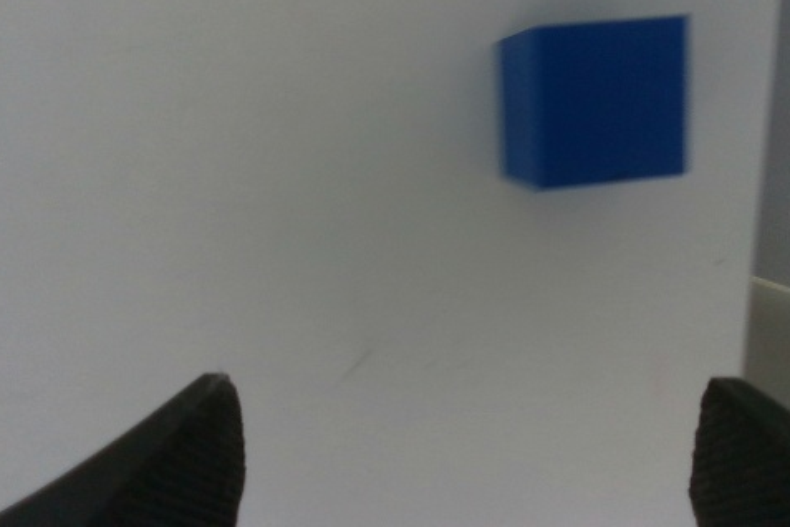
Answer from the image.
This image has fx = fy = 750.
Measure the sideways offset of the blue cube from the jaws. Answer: Close to 0.042 metres right.
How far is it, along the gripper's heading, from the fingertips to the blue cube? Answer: Around 0.132 metres to go.
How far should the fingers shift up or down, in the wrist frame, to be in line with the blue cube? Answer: It's 0.035 metres up.
